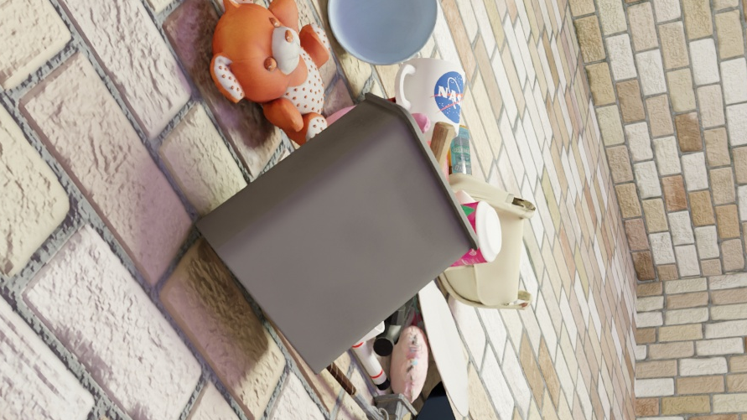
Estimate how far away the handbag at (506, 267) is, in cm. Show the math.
Edge pixels: (483, 181), (483, 307)
Actual size parallel to the image plane ≈ 21.0 cm
Apparent size = 307 - 181 = 126 px
Focal length ≈ 770 px
Depth = focal length * actual size / apparent size = 770 * 21.0 / 126 = 128.3 cm
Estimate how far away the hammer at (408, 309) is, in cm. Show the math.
Edge pixels: (425, 116), (381, 357)
Actual size parallel to the image plane ≈ 32.6 cm
Apparent size = sqrt((425 - 381)^2 + (357 - 116)^2) = 245 px
Depth = focal length * actual size / apparent size = 770 * 32.6 / 245 = 102.5 cm
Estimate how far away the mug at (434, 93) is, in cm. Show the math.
Edge pixels: (429, 57), (429, 140)
Actual size parallel to the image plane ≈ 11.4 cm
Apparent size = 140 - 57 = 83 px
Depth = focal length * actual size / apparent size = 770 * 11.4 / 83 = 105.8 cm
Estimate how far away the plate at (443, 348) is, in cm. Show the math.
Edge pixels: (426, 284), (468, 413)
Actual size parallel to the image plane ≈ 21.1 cm
Apparent size = sqrt((468 - 426)^2 + (413 - 284)^2) = 136 px
Depth = focal length * actual size / apparent size = 770 * 21.1 / 136 = 119.5 cm
